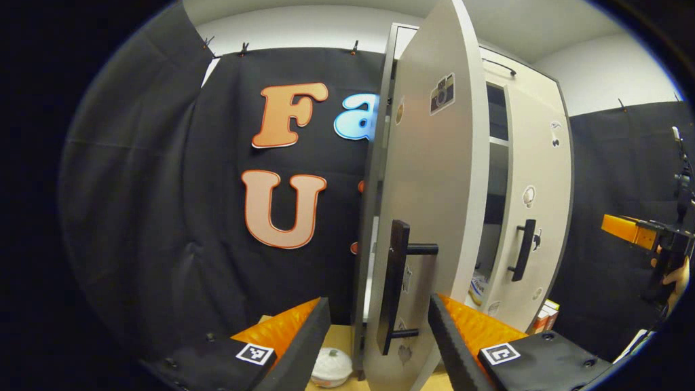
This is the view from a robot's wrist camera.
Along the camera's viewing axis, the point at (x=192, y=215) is 67.0 centimetres out.
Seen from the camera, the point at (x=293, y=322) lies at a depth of 10.6 centimetres.
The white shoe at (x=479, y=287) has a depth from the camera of 42.5 centimetres.
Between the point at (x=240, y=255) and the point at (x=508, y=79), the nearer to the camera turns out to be the point at (x=508, y=79).
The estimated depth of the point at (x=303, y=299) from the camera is 80.6 centimetres.
